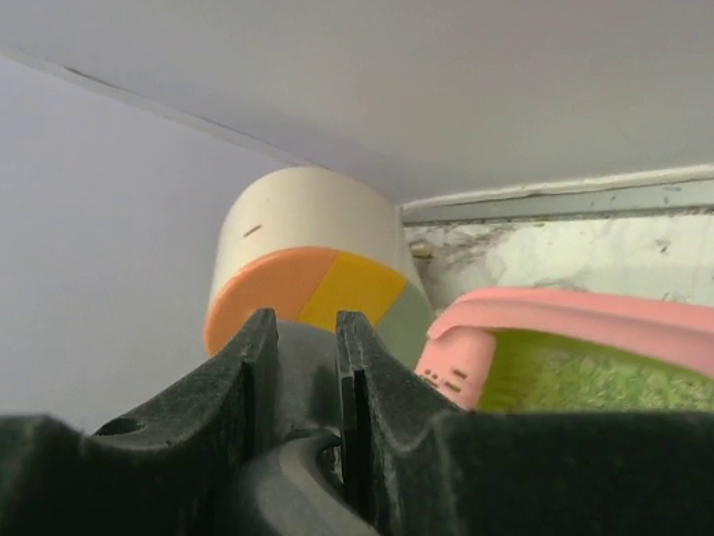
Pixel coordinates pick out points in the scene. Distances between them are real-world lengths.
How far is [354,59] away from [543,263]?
0.26 m

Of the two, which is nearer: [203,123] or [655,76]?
[655,76]

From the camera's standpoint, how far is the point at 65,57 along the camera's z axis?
0.67 metres

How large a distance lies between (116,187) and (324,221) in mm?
354

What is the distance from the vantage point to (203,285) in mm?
777

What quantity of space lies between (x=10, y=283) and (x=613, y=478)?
79.7 centimetres

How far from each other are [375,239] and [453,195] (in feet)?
0.61

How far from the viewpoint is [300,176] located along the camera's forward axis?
2.002 ft

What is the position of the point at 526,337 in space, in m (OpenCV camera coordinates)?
(0.147, 0.060, 0.479)

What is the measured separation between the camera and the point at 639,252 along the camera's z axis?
1.431 feet

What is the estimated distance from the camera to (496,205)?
62.1 centimetres

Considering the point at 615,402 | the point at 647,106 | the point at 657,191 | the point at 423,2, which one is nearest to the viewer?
the point at 423,2

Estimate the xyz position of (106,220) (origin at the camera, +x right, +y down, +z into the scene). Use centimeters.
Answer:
(-34.3, -6.5, 72.1)

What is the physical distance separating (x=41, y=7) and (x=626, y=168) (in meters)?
0.58

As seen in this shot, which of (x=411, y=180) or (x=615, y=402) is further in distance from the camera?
(x=411, y=180)

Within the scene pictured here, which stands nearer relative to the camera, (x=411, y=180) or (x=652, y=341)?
(x=652, y=341)

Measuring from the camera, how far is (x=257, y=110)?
645 mm

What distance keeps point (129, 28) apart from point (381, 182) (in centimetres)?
37.9

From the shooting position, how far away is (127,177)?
0.73 meters

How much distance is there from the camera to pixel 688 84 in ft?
1.07

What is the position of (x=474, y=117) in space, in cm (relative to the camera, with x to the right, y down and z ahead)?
(10.2, -13.1, 47.0)

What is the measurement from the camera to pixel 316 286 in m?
0.53

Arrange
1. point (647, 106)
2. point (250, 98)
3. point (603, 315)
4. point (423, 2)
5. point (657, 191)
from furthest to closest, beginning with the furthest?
point (250, 98)
point (657, 191)
point (647, 106)
point (423, 2)
point (603, 315)
